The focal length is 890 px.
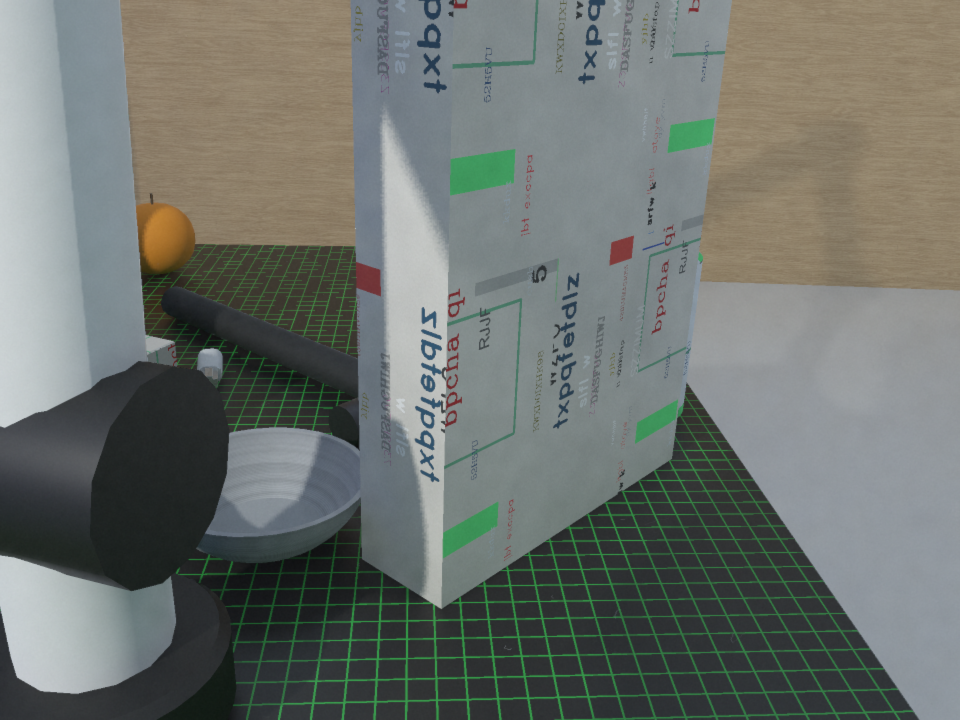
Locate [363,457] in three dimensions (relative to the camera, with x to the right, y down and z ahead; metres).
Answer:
(-0.054, 0.045, 0.411)

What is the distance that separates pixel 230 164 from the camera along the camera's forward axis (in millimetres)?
3043

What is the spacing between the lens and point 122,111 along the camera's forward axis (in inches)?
10.27

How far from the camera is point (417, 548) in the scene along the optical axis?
40.1cm

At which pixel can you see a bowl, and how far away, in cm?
(282, 494), 47.8 cm

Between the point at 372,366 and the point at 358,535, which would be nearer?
the point at 372,366

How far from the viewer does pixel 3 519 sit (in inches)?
10.38

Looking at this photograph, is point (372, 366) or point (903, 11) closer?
point (372, 366)

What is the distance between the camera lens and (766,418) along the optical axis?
215.9cm

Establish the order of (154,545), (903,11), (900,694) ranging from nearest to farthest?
(154,545) → (900,694) → (903,11)

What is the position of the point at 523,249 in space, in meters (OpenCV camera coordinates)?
(0.018, -0.046, 0.372)

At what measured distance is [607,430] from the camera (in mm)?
469

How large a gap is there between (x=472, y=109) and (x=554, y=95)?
0.159 feet

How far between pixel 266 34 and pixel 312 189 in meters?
0.513

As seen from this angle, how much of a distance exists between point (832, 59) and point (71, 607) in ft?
10.117

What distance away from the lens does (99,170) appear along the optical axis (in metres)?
0.254

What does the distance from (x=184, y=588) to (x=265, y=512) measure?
11.0 cm

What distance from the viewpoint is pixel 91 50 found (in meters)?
0.244
